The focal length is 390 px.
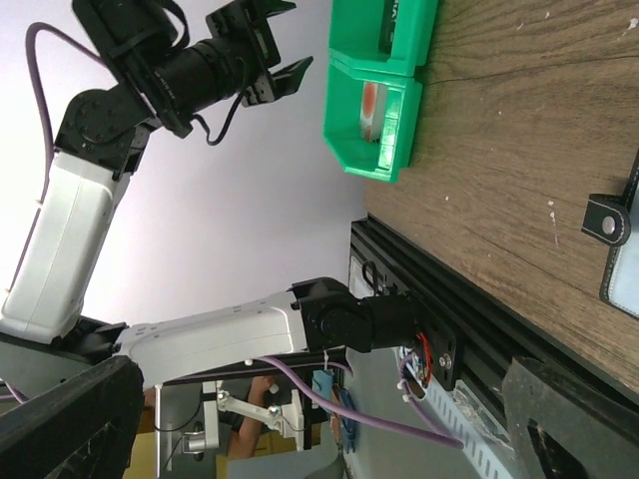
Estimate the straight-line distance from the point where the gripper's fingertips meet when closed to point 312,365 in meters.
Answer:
0.751

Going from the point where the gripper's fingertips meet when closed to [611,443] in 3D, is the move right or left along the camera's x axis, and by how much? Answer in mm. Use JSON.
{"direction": "right", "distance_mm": 45}

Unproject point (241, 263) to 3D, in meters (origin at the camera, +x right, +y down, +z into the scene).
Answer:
(-0.145, 0.046, 0.740)

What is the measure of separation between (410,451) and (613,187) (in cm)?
43.2

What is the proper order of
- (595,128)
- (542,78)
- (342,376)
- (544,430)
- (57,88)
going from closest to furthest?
(544,430) < (595,128) < (542,78) < (57,88) < (342,376)

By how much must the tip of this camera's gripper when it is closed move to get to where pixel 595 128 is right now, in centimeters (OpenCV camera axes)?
(16.6, -10.1, 13.7)

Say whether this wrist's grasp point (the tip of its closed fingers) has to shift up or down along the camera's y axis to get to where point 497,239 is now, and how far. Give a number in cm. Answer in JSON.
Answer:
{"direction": "up", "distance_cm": 3.4}

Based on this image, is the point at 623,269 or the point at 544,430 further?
the point at 623,269

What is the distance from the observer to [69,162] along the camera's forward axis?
0.339 m

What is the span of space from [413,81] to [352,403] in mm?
626

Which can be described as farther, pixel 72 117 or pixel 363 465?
pixel 363 465

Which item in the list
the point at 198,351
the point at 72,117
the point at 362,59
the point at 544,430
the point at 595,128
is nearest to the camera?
the point at 544,430

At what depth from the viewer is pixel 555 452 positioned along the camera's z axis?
0.261 feet

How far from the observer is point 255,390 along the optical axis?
4.514 feet

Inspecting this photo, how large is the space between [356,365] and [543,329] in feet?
1.656

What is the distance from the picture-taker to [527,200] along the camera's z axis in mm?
290

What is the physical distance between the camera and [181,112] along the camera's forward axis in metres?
0.362

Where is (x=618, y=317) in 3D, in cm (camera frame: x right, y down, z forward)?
(17.5, 4.6, 22.4)

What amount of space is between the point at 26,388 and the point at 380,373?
463 mm

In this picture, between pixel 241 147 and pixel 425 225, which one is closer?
pixel 425 225

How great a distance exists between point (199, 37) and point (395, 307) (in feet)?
1.675

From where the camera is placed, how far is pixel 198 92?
14.32 inches

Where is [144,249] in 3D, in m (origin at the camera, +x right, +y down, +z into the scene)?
(-0.310, 0.019, 0.695)

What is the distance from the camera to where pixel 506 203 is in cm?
31.3

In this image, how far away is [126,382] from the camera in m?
0.088

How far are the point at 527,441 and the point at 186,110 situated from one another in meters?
0.368

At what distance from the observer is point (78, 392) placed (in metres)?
0.071
